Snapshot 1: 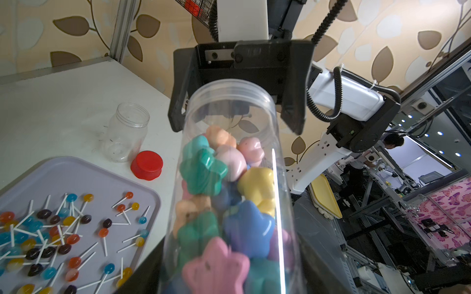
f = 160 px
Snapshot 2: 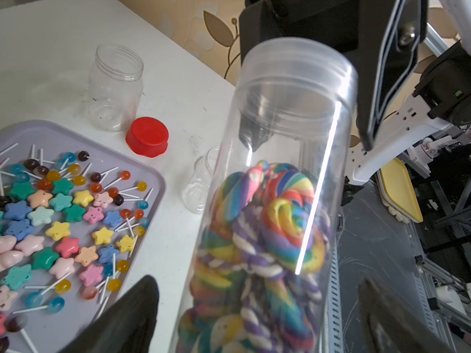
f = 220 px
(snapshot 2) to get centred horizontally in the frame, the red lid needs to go right.
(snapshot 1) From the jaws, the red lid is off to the left as seen in the photo.
